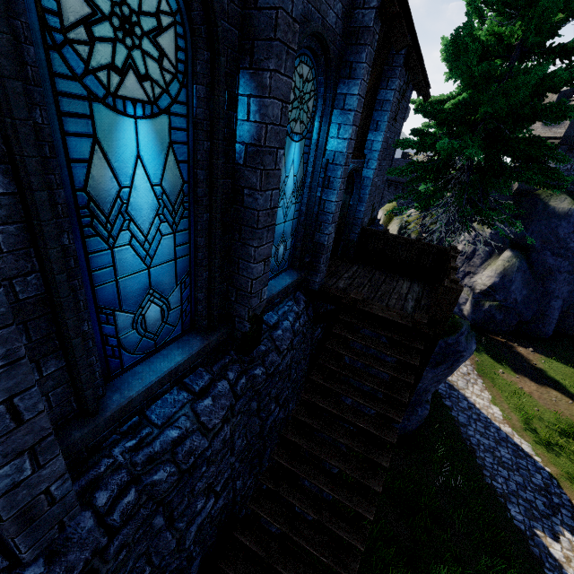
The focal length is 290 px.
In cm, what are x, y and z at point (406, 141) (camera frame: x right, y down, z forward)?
(402, -489, 963)

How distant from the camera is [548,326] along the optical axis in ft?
73.8

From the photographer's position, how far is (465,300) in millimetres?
24000

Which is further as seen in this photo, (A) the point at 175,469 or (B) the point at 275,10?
(A) the point at 175,469

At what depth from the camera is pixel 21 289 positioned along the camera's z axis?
2012 millimetres

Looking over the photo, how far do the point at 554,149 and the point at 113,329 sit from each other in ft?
43.2

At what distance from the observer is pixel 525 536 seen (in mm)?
10180

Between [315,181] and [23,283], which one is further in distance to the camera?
[315,181]

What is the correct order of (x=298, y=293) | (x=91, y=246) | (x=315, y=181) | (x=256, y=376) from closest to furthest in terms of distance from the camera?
(x=91, y=246) → (x=256, y=376) → (x=315, y=181) → (x=298, y=293)

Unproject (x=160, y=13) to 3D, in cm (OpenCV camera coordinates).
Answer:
(-101, -218, 229)

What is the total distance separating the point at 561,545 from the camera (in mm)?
10086

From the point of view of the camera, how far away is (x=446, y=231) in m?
10.4

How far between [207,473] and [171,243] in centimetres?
336

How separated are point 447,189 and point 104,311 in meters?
11.3

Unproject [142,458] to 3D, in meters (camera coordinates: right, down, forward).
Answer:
(-1.64, 1.94, 3.25)

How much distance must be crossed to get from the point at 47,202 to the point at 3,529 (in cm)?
234

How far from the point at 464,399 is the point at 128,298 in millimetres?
18145

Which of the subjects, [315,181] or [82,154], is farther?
[315,181]

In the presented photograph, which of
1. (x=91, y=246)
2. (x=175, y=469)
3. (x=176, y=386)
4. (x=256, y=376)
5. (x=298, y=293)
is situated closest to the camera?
(x=91, y=246)

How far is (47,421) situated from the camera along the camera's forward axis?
2.04 meters

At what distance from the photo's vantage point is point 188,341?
3.87m

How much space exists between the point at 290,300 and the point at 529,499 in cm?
1339

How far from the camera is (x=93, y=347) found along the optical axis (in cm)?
265
